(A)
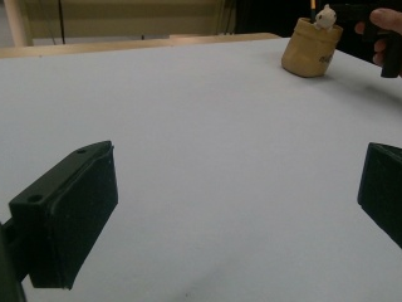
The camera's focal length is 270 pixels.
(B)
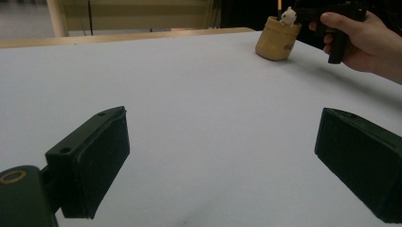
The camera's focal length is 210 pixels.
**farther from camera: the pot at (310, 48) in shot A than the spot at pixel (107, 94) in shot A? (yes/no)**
Yes

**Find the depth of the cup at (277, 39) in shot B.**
425 millimeters

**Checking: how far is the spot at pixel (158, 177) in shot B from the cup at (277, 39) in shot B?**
380 millimeters

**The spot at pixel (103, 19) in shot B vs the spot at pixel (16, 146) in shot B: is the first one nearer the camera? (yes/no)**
No

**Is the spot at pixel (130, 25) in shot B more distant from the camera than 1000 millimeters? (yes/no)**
Yes

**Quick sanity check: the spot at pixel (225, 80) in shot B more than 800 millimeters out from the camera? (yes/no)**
No

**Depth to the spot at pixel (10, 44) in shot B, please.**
349 millimeters

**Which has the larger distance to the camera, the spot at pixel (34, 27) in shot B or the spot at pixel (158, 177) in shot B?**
The spot at pixel (34, 27) in shot B

